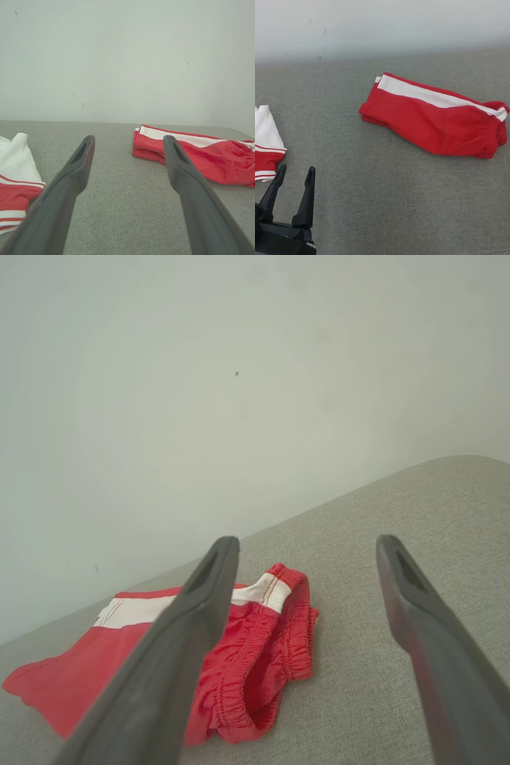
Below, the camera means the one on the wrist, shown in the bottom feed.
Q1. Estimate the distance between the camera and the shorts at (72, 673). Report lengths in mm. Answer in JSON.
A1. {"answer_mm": 327}

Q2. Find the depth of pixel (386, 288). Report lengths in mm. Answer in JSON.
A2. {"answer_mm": 476}

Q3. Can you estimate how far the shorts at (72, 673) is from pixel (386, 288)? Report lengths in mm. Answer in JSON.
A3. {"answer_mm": 584}

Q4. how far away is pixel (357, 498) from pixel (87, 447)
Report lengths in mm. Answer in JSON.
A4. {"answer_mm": 403}

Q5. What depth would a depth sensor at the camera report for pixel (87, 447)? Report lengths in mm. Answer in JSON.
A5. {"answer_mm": 573}

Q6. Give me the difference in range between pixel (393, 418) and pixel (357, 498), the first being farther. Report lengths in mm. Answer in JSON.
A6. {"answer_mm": 91}

